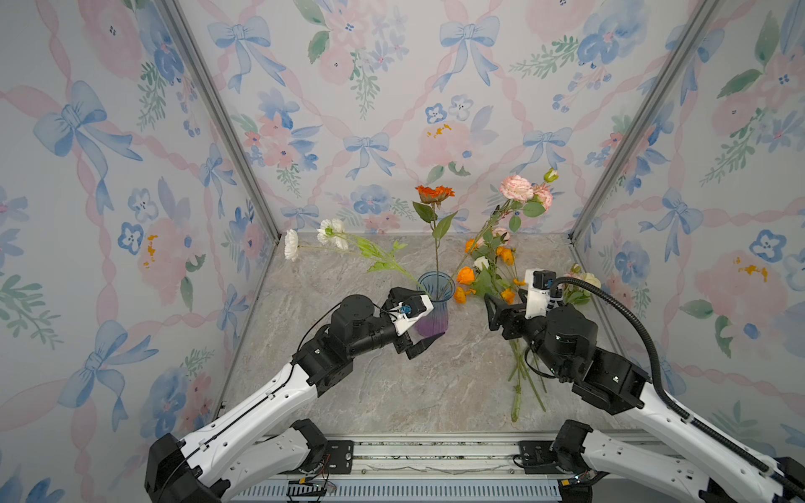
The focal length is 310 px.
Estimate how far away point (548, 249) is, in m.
1.200
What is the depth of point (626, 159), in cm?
97.8
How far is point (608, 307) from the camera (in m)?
1.078
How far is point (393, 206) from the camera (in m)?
1.169
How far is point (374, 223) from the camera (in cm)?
123.3
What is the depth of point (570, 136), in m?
0.962
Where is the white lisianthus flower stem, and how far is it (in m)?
(333, 237), 0.703 m
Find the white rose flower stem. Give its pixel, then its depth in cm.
(478, 262), 110.6 cm
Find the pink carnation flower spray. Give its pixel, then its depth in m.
(518, 195), 0.703 m
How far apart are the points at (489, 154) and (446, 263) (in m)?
0.393
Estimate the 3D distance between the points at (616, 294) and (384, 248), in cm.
81.5
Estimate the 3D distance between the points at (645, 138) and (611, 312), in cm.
55.3
